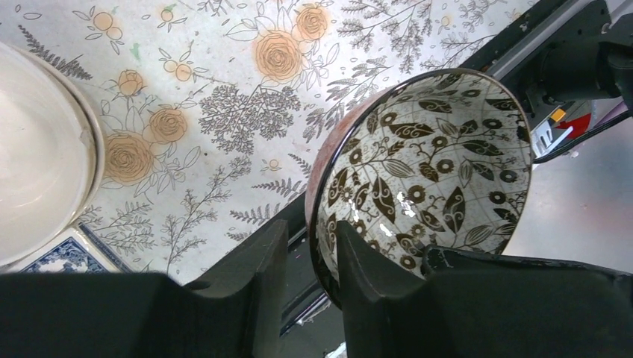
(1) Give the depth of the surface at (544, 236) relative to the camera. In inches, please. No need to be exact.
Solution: Along the camera's viewing axis, the surface at (544, 236) is 16 in out.
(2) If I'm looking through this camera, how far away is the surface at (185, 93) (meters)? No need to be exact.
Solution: In this image, the depth of the surface at (185, 93) is roughly 0.25 m.
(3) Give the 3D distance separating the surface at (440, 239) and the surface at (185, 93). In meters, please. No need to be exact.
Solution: The straight-line distance between the surface at (440, 239) and the surface at (185, 93) is 0.21 m.
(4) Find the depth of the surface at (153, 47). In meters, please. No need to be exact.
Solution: The estimated depth of the surface at (153, 47) from the camera is 0.24 m.
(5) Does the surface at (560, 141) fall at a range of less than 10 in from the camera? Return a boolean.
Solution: False
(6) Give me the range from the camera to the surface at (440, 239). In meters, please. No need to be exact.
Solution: The distance from the camera to the surface at (440, 239) is 0.18 m.
